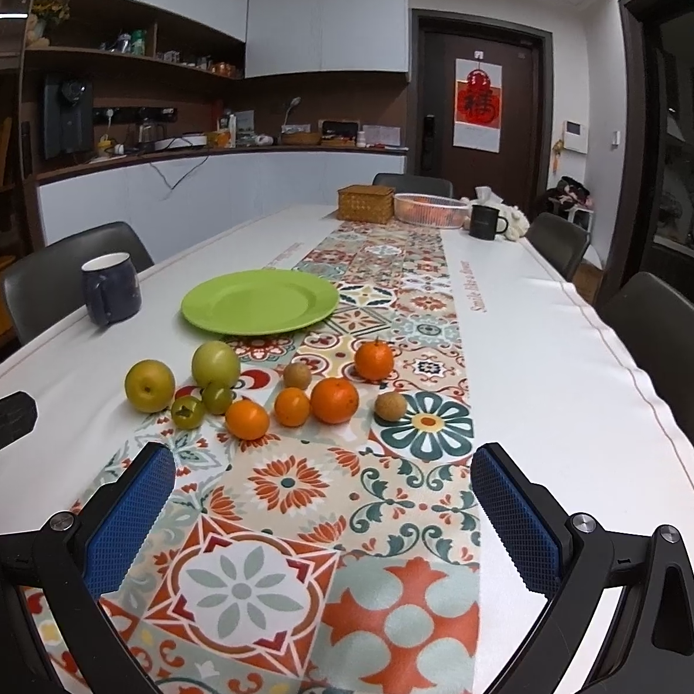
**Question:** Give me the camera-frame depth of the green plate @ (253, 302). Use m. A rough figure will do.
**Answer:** around 0.51 m

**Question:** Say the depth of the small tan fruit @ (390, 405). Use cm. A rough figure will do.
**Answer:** around 30 cm

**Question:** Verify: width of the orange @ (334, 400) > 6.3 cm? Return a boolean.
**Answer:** false

